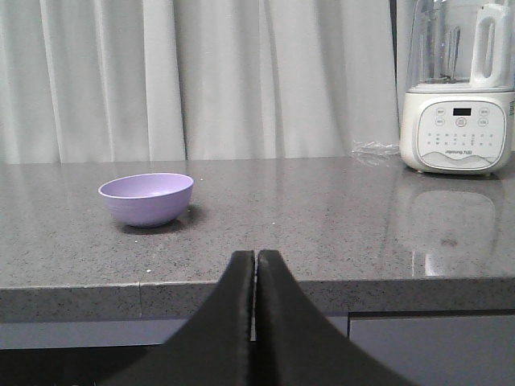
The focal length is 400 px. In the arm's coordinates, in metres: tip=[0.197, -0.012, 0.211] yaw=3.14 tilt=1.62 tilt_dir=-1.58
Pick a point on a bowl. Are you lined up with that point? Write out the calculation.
Bowl: at (142, 200)
Where the gripper would land if lowered straight down: below the image
Offset right in the image ≈ -0.151 m
Offset up in the image ≈ 0.392 m
Image right, in the arm's axes = (cos(yaw), sin(yaw)) = (cos(3.14), sin(3.14)) = (-1.000, 0.002)
Image up, in the arm's axes = (-sin(yaw), cos(yaw)) = (-0.002, -1.000)
Move = offset right × image right + offset up × image up = -0.151 × (-1.000, 0.002) + 0.392 × (-0.002, -1.000) = (0.150, -0.392) m
Goal = tip + move = (0.197, -0.012) + (0.150, -0.392) = (0.347, -0.404) m
Length of the move = √(0.150² + (-0.392)²) = 0.420 m
Lined up (within 0.02 m)? 0.420 ≥ 0.02, so no
